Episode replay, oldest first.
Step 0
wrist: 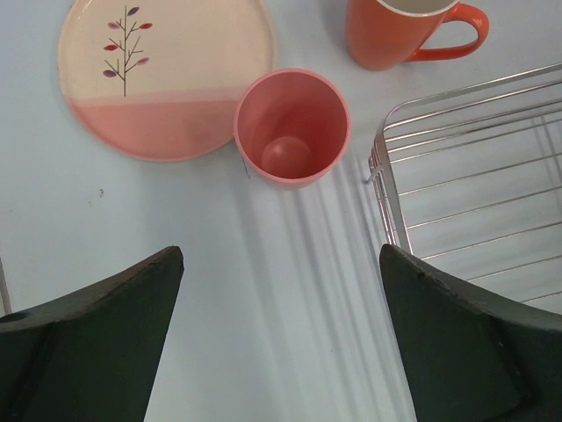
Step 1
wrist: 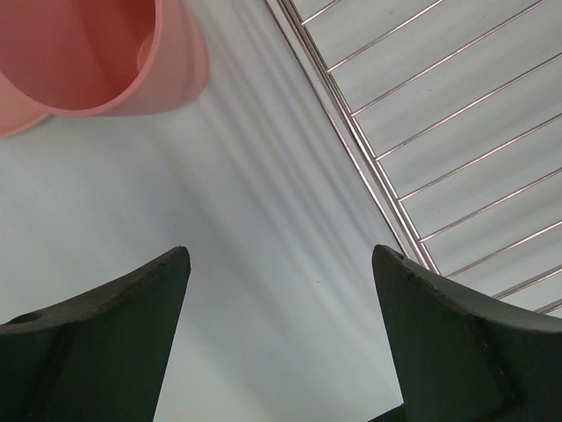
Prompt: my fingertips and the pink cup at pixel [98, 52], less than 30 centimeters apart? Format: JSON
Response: {"result": true}

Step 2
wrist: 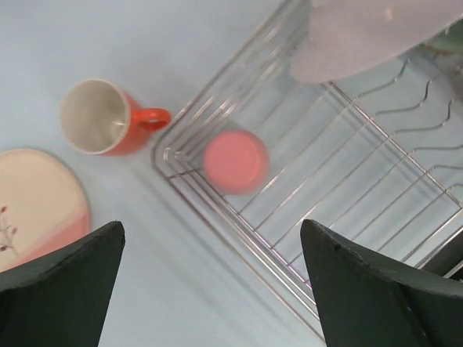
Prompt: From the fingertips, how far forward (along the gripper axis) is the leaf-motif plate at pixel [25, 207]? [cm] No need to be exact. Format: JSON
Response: {"result_cm": 19}

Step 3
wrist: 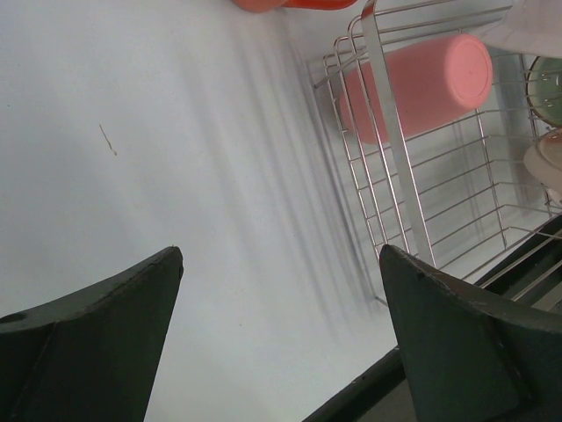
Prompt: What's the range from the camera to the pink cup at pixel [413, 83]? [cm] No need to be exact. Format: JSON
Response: {"result_cm": 25}

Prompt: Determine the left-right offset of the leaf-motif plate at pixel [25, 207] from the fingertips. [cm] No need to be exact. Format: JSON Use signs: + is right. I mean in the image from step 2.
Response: {"right_cm": -28}

